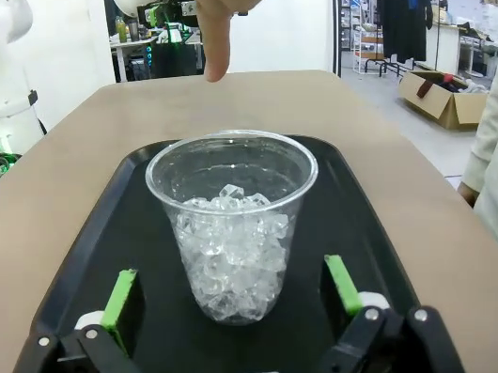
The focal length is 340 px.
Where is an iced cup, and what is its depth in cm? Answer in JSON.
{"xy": [229, 188], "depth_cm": 22.3}
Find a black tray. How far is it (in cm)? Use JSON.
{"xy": [127, 233], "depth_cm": 30.5}
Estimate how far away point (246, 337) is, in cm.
19.8
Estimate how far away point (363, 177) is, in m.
0.36
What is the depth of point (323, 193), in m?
0.33
